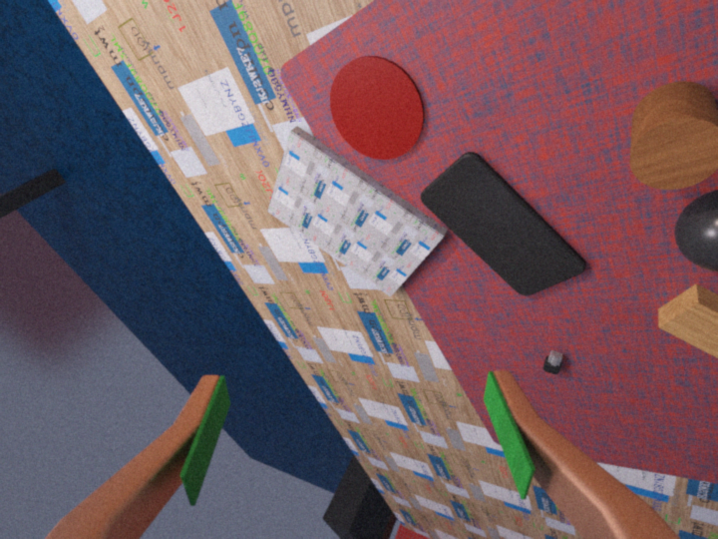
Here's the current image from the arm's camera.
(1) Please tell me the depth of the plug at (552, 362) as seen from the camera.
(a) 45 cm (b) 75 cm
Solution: a
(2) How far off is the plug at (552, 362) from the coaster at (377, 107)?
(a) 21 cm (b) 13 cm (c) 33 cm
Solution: c
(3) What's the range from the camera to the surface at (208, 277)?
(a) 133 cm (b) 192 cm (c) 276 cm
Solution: c
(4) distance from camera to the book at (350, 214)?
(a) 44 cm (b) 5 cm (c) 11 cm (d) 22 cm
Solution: a
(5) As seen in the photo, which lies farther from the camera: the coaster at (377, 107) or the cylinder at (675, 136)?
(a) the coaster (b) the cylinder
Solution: a
